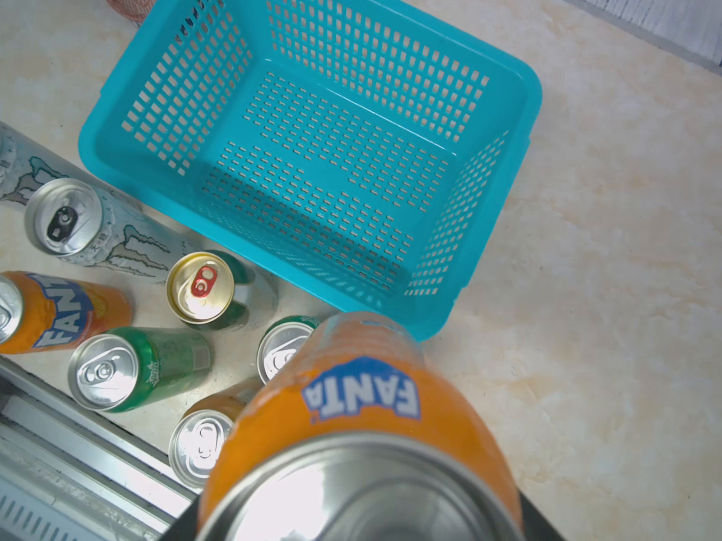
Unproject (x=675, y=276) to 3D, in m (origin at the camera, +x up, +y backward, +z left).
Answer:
(-0.007, -0.358, -0.372)

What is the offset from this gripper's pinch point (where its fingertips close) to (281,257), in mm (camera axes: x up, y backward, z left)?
(65, -173, 70)

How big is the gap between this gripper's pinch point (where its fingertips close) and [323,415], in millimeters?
49

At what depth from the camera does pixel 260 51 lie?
38.2 centimetres

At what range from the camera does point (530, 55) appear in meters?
0.405

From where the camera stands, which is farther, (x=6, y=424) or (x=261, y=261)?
(x=6, y=424)

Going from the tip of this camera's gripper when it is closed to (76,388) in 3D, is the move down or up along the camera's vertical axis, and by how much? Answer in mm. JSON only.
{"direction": "down", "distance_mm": 30}

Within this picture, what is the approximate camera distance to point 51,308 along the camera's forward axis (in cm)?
25.4

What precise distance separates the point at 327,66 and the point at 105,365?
0.364 meters

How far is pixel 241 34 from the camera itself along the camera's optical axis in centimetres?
35.6

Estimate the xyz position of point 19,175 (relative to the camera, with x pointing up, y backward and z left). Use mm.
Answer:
(68, -236, 263)

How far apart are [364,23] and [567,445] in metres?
0.471

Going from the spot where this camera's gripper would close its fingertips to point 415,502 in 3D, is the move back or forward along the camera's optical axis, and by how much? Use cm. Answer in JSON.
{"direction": "back", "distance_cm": 4.3}

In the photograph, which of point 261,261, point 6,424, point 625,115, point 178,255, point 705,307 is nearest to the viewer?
point 261,261

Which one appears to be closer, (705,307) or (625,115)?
(705,307)

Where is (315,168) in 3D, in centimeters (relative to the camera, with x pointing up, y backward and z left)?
(11.4, -37.5, 5.5)

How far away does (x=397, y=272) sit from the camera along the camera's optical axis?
0.354 metres

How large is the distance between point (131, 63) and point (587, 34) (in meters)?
0.530

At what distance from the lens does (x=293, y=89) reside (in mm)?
393

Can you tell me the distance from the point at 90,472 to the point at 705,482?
678 millimetres

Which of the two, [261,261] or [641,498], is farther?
[641,498]

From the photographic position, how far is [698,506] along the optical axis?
1.044 feet

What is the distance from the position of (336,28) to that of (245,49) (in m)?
0.114

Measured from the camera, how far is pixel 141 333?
252 mm

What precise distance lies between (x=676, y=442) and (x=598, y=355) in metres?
0.119

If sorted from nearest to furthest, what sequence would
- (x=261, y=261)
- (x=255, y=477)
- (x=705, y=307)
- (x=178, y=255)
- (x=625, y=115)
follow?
(x=255, y=477) → (x=261, y=261) → (x=178, y=255) → (x=705, y=307) → (x=625, y=115)

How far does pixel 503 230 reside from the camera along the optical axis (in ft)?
1.200
